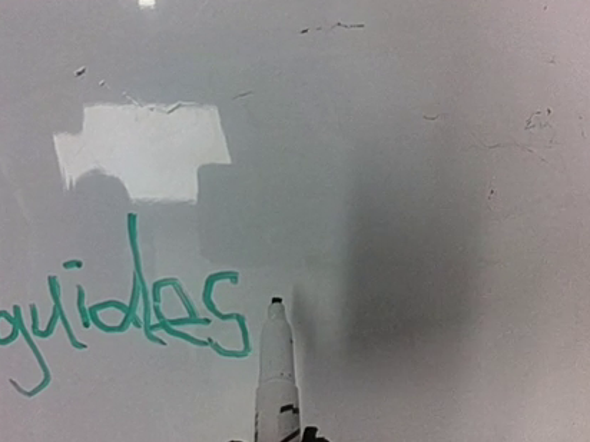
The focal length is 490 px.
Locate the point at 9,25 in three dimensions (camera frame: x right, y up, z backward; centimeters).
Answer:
(-9.5, 6.6, -13.7)

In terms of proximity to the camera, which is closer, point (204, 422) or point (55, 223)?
point (55, 223)

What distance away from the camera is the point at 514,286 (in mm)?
169

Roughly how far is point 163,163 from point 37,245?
57mm

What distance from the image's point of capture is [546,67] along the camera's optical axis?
5.79 inches

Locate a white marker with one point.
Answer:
[275, 385]

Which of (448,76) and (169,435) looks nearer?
(448,76)

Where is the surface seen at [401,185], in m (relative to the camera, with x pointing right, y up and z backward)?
(0.034, 0.011, -0.157)

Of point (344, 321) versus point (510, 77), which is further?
point (344, 321)

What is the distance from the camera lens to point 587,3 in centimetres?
14.1

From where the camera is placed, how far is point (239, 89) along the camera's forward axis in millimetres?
147

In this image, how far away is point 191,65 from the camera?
144mm

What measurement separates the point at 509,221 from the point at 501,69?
0.170ft

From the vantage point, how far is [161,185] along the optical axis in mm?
154

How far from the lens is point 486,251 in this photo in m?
0.164

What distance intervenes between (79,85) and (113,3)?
0.093 ft

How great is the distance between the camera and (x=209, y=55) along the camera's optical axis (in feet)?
0.471
